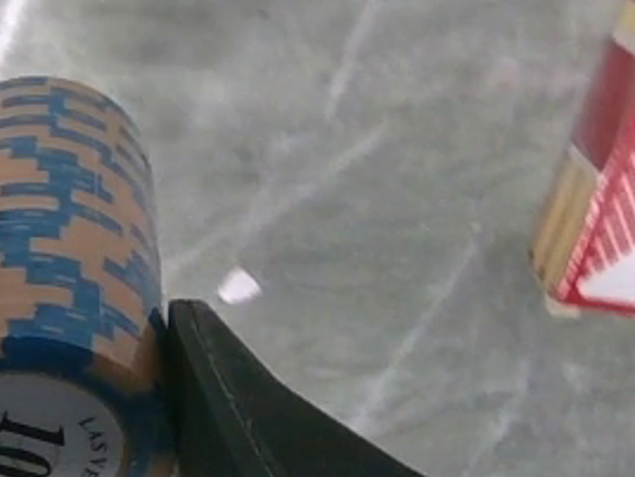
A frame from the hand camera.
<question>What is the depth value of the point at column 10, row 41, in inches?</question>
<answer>Somewhere near 9.0 inches.</answer>
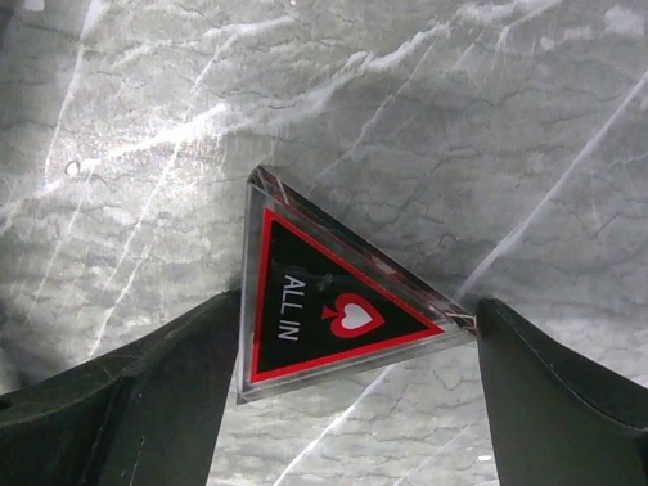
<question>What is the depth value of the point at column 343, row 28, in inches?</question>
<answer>Somewhere near 4.6 inches.</answer>
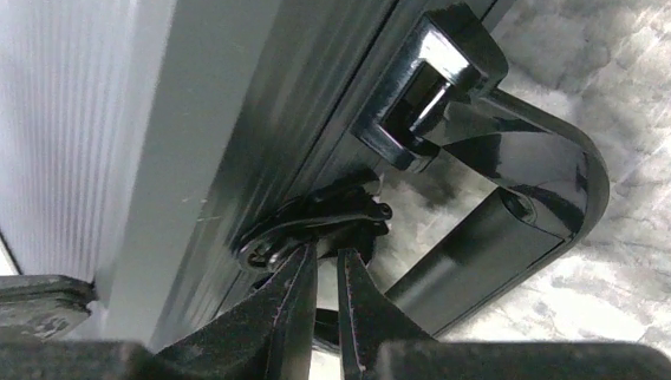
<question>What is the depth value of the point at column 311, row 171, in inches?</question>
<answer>Somewhere near 5.3 inches.</answer>
